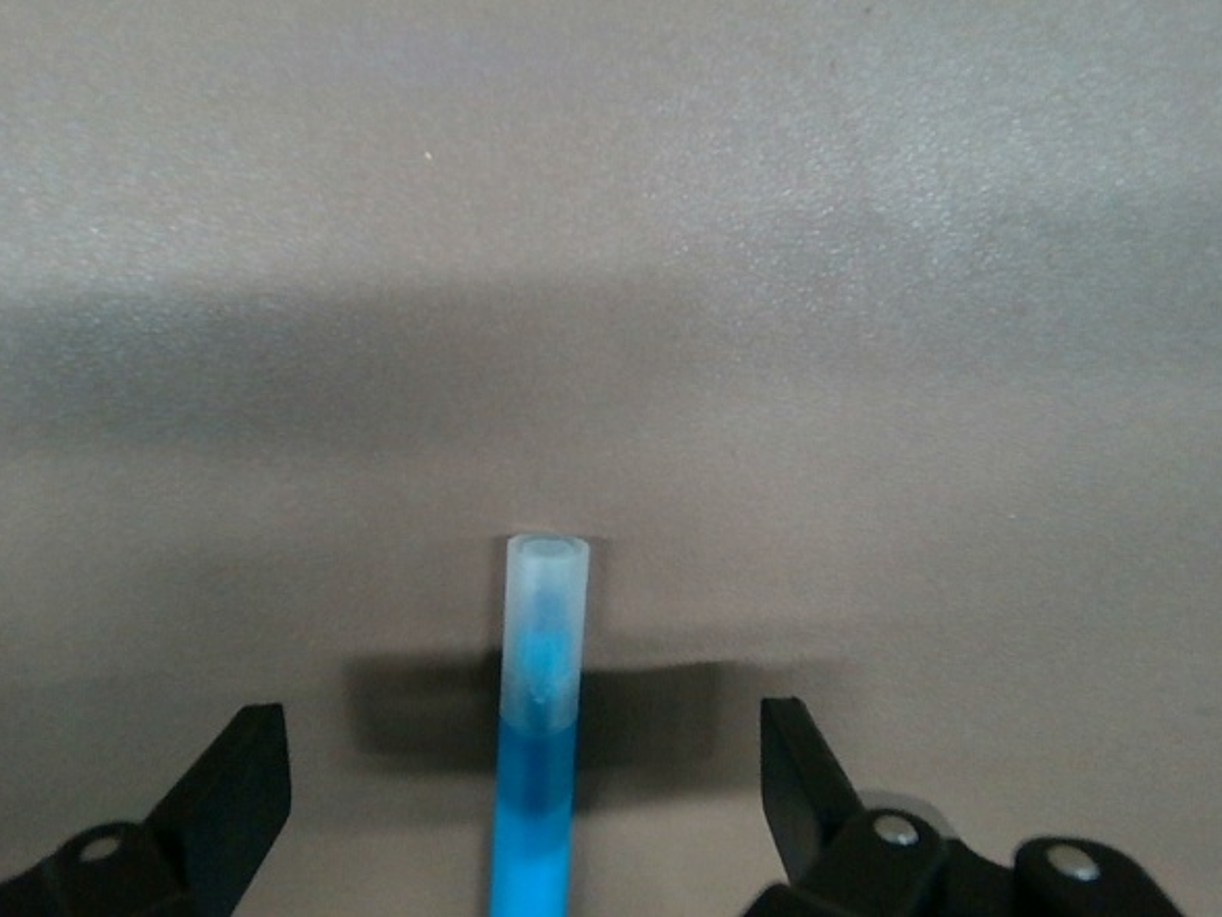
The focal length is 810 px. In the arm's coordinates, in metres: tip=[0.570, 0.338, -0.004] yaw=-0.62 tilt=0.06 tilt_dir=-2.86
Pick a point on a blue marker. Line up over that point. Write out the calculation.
Blue marker: at (547, 564)
Going straight down, the gripper lands at: (525, 714)
Gap right in the image ≈ 0.006 m
Gap up in the image ≈ 0.035 m
Image right, in the arm's axes = (cos(yaw), sin(yaw)) = (cos(-0.62), sin(-0.62)) = (0.814, -0.581)
Image up, in the arm's axes = (-sin(yaw), cos(yaw)) = (0.581, 0.814)
Move = gap right × image right + gap up × image up = 0.006 × (0.814, -0.581) + 0.035 × (0.581, 0.814) = (0.025, 0.025) m
New position = tip + move = (0.570, 0.338) + (0.025, 0.025) = (0.595, 0.363) m
Length of the move = √(0.025² + 0.025²) = 0.035 m
Already lined up (within 0.02 m)? 0.035 ≥ 0.02, so no
